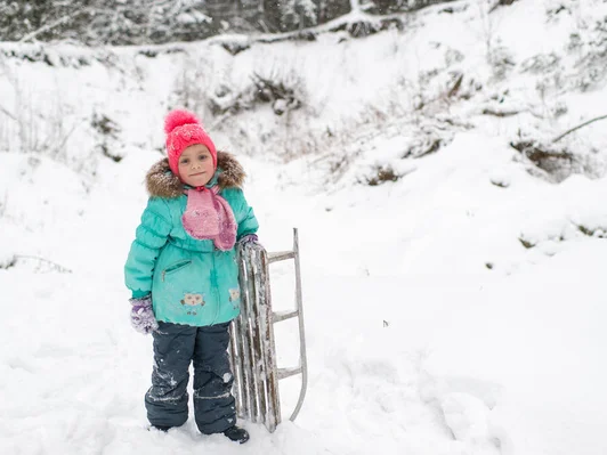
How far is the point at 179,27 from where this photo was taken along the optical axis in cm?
1351

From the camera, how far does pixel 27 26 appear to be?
37.4 feet

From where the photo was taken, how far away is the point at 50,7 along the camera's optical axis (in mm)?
11909

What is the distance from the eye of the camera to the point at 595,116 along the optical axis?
5.20m

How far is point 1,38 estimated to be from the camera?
1070 centimetres

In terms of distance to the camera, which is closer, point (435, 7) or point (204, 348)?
point (204, 348)

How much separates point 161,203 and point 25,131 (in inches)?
291

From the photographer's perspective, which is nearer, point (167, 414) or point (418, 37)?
point (167, 414)

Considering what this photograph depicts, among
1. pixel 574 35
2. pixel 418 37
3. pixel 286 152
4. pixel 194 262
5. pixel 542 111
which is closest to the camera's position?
pixel 194 262

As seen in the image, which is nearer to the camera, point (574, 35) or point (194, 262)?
point (194, 262)

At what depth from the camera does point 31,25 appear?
1150cm

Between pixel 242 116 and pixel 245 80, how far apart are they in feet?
3.84

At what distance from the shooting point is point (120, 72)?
12.2m

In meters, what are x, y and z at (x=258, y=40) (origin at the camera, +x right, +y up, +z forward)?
(-1.40, 5.81, 13.69)

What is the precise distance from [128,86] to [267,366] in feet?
38.2

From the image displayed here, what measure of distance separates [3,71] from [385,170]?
27.9 ft

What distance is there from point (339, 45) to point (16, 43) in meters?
8.56

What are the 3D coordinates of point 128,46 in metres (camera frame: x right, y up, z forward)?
(-5.21, 5.39, 13.08)

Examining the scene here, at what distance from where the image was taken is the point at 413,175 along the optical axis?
5754 millimetres

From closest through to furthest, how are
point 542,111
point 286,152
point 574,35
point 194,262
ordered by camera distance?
point 194,262, point 542,111, point 574,35, point 286,152

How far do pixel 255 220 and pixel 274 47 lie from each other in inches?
490

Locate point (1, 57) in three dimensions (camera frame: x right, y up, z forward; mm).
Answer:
(-6584, 3706, 9582)

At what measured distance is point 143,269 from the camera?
218 cm
